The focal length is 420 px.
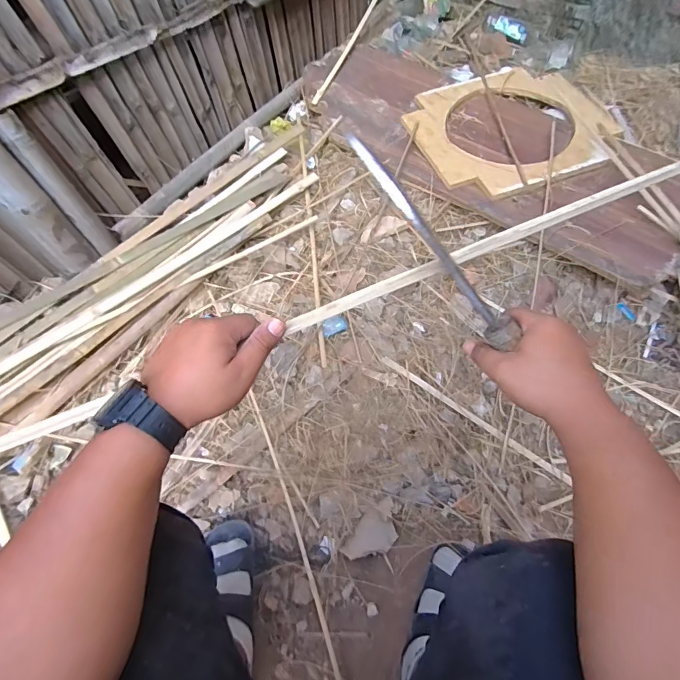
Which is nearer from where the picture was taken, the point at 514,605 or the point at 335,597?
the point at 514,605

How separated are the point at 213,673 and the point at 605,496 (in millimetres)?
343

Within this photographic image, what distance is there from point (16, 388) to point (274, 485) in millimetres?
548

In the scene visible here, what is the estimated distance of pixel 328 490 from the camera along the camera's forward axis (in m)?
0.77

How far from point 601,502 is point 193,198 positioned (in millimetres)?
1075

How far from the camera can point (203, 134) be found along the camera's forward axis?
1129mm

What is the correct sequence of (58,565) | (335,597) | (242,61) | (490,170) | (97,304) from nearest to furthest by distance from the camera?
1. (58,565)
2. (335,597)
3. (97,304)
4. (490,170)
5. (242,61)

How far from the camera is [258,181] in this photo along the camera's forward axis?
3.557 ft

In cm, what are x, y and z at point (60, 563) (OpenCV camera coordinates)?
(-18.0, 14.4, 27.4)

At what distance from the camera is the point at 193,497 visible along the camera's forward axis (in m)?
0.77

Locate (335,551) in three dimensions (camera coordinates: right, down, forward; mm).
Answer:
(-7, 364, 720)

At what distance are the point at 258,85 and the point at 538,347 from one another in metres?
1.20

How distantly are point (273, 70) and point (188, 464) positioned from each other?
112.0 centimetres

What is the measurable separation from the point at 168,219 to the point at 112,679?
952 millimetres

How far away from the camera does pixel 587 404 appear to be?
310mm

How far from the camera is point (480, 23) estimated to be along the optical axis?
1.36 m

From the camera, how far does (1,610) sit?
258 mm

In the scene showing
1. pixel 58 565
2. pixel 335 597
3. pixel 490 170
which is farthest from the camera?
pixel 490 170

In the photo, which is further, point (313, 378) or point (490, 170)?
point (490, 170)

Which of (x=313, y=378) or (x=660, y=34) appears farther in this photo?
(x=660, y=34)

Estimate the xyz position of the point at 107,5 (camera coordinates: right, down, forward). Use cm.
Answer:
(-45.8, -65.9, 83.4)

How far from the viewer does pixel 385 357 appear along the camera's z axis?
88.4 cm

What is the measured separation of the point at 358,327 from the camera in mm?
915
